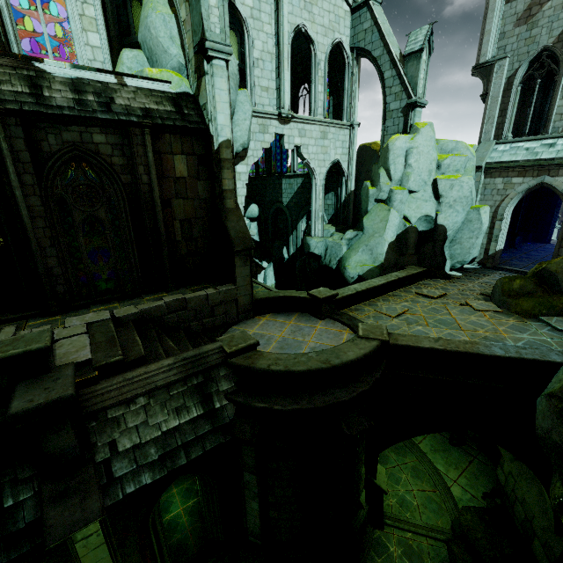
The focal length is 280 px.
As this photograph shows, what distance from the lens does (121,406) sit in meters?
6.29

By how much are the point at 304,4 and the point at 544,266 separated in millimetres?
17995

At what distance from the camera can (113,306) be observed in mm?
9492

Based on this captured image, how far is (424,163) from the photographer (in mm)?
15672

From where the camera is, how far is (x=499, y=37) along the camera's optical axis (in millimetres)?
16109

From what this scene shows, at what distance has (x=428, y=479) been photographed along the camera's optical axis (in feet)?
42.8

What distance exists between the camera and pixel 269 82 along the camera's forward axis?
15.5 meters

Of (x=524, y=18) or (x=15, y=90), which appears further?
(x=524, y=18)

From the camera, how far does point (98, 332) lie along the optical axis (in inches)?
308

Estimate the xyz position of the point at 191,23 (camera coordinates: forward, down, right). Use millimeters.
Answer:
(9750, -8943, -3123)

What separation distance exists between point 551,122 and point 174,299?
20918 millimetres

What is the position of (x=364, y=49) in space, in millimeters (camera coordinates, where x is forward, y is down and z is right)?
(17141, -14114, 5062)

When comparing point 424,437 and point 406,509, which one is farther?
point 424,437

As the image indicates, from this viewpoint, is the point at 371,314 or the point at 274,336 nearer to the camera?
the point at 274,336

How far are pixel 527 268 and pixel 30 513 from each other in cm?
2364

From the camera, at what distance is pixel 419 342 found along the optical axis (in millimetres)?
8461

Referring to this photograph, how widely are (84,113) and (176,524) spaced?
43.9 feet

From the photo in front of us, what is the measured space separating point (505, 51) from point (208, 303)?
2149 centimetres

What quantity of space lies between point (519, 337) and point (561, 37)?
16.0 metres

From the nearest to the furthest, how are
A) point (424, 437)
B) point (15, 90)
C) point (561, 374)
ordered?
point (561, 374), point (15, 90), point (424, 437)

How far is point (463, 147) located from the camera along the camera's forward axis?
1619 centimetres

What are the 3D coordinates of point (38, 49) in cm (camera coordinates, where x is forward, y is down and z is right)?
(2095, -1725, -1810)

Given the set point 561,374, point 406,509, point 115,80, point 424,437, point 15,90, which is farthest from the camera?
point 424,437
